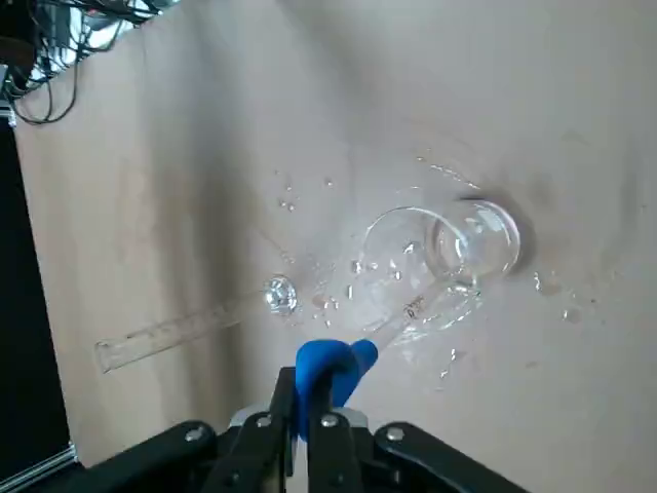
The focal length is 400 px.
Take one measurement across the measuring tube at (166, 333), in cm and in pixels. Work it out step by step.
Actual size ~ 24.6 cm
Edges: (97, 357), (294, 291)
Size in the image = sqrt((294 - 97)**2 + (357 - 291)**2) = 208 px
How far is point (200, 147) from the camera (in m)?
0.621
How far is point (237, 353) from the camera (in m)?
0.647
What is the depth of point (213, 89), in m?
0.579
